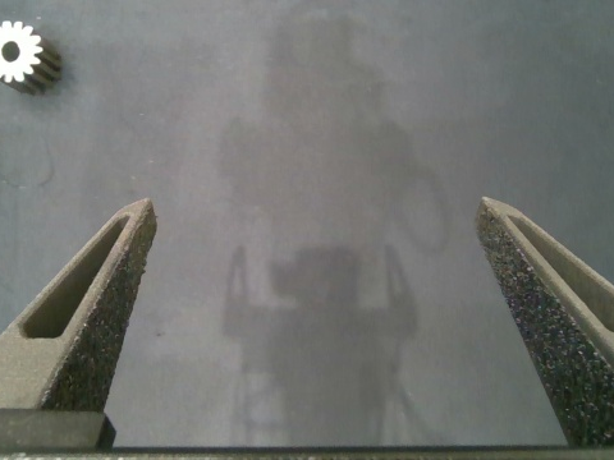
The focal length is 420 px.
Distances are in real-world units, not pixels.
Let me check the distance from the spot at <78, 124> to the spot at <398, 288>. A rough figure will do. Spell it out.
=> twenty-six centimetres
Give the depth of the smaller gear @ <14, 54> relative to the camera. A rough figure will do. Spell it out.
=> twenty-seven centimetres
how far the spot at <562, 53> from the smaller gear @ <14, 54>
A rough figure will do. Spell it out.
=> thirty-eight centimetres
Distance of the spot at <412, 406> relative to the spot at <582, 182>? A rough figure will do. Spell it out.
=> nineteen centimetres
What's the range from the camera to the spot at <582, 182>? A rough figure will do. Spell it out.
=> thirty centimetres
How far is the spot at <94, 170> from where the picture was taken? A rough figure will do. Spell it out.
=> twenty-nine centimetres
